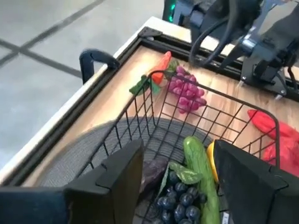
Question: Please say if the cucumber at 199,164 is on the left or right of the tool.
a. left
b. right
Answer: b. right

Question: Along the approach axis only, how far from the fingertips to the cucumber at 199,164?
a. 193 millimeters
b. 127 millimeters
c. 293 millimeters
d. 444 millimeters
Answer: a. 193 millimeters

